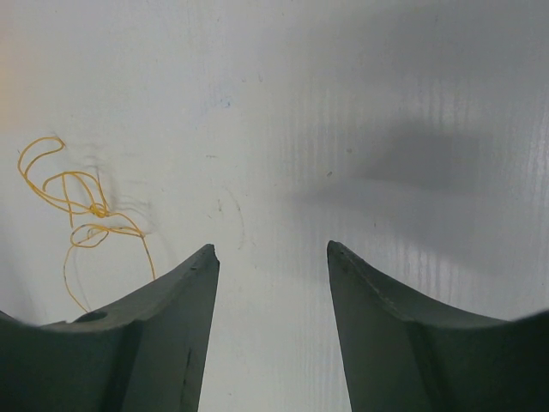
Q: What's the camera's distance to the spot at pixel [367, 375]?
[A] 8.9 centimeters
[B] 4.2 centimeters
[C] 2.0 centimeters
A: A
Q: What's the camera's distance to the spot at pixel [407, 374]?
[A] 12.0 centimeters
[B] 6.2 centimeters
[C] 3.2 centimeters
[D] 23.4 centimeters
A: B
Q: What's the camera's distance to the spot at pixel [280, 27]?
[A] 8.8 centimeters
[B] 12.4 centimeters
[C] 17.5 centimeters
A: C
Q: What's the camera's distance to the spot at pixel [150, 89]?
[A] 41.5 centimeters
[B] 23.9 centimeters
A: B
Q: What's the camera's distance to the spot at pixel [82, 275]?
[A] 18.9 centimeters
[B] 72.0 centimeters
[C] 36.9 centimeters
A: C
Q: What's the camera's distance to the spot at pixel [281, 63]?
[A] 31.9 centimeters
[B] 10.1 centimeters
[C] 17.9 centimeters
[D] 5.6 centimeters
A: C
